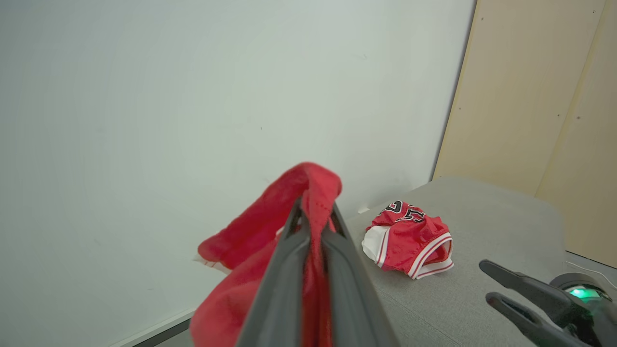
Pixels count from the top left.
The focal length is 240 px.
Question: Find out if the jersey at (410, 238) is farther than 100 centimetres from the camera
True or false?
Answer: false

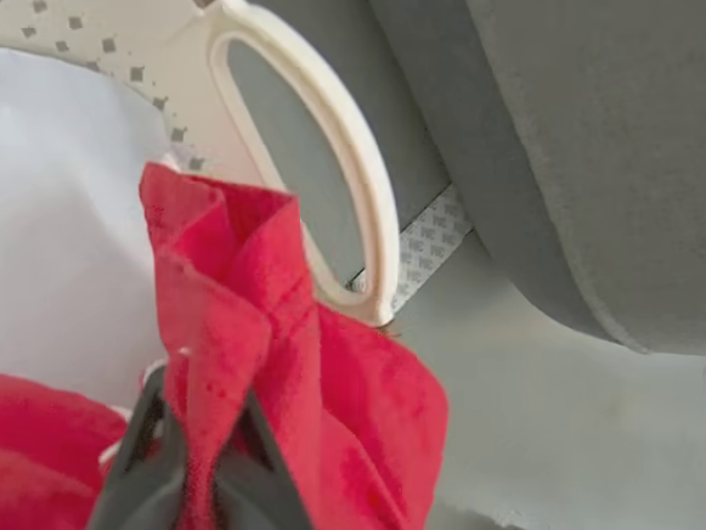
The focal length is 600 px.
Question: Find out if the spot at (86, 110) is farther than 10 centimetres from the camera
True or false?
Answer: true

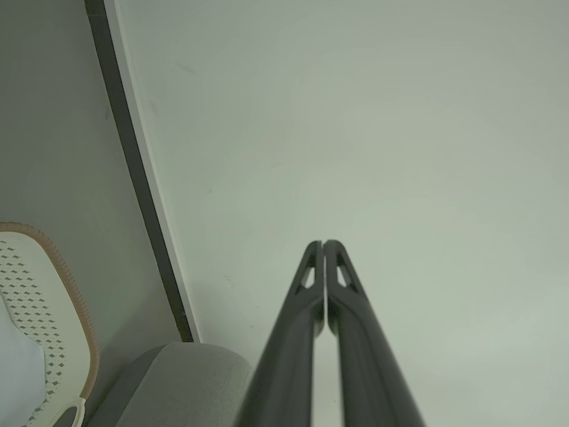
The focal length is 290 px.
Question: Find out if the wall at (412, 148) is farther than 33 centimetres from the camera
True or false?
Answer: true

